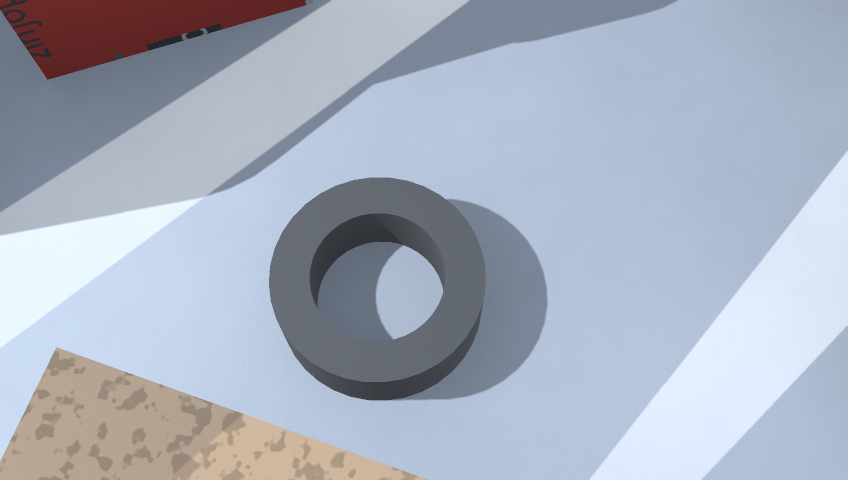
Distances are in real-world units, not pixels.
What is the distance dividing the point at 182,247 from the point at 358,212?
0.050 metres

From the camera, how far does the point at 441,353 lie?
0.781ft

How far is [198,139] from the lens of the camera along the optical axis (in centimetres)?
27.9

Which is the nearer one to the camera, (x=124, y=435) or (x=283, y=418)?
(x=124, y=435)

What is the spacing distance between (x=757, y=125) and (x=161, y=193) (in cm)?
16.0

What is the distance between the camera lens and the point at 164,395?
132 millimetres

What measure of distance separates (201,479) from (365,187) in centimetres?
13.2

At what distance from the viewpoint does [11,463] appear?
12.9cm

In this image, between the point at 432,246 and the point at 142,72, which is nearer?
the point at 432,246

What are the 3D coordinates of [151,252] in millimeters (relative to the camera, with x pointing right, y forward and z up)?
(-70, 268, -3)

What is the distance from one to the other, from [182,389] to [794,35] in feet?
0.625

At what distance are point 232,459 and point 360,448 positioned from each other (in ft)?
0.401

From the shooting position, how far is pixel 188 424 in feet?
0.430

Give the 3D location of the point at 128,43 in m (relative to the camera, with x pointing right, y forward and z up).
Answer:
(-0.080, 0.283, 0.053)

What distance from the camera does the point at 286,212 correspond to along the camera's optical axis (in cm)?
27.2

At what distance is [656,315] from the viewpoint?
26.1cm

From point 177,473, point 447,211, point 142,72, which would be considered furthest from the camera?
point 142,72

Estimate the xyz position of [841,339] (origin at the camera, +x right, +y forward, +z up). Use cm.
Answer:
(10.4, 25.8, -2.5)

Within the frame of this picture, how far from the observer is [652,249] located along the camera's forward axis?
26.7cm

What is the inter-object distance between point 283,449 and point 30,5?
171 mm

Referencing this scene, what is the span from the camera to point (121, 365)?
0.257 m

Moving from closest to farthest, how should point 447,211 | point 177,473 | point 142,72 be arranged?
point 177,473
point 447,211
point 142,72
